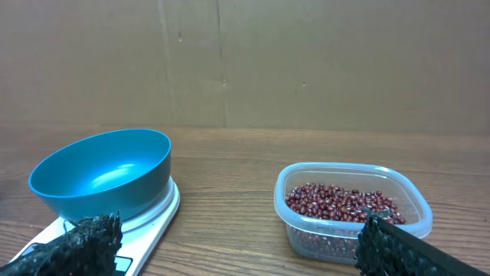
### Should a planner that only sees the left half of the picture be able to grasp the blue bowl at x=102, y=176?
yes

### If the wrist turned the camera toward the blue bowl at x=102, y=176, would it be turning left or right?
left

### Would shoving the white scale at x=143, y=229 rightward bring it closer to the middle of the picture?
yes

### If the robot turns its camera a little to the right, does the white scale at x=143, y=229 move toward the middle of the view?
no

